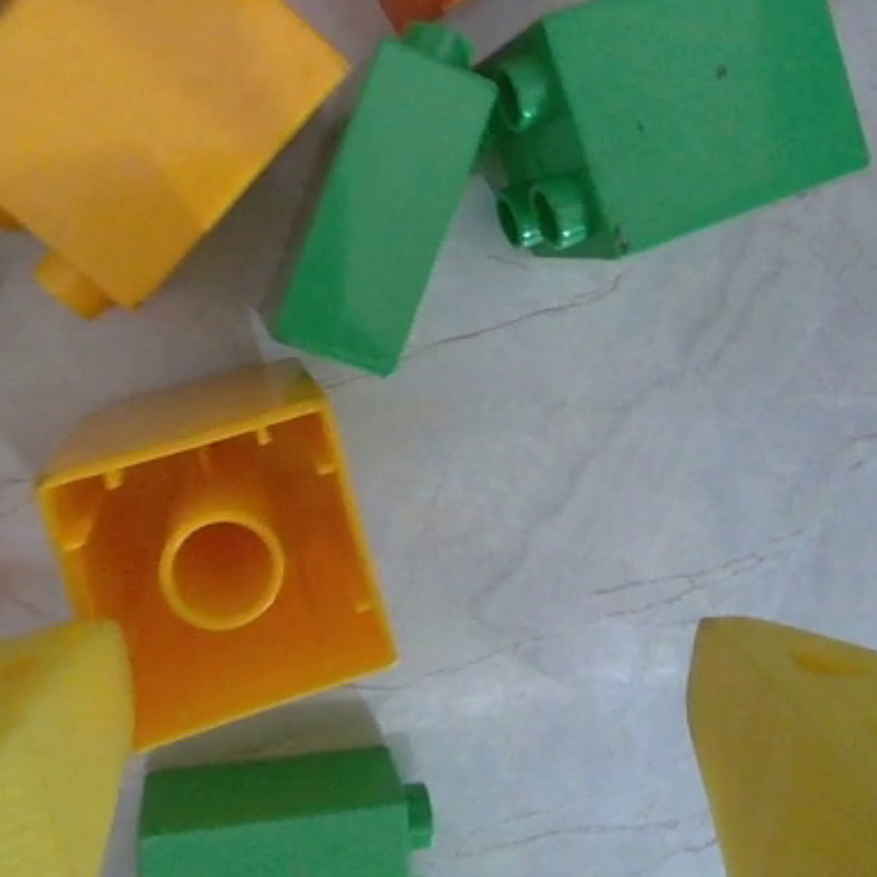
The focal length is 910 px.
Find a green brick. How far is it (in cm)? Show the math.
Position in the image: (281, 820)
Opposite edges: (140, 810), (430, 810)
Apparent size = 430 - 140 = 290 px
True size ≈ 4.3 cm
Distance = focal length · true size / apparent size = 910 · 4.3 / 290 = 13.5 cm
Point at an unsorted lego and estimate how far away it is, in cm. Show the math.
Position in the image: (140, 89)
Opposite edges: (9, 6), (230, 208)
Apparent size = √((230 - 9)² + (208 - 6)²) = 299 px
True size ≈ 3.2 cm
Distance = focal length · true size / apparent size = 910 · 3.2 / 299 = 9.7 cm
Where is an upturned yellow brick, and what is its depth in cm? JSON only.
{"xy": [219, 564], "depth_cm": 10.5}
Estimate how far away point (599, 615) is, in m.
0.152
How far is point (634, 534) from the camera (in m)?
0.152
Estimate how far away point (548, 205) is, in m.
0.122
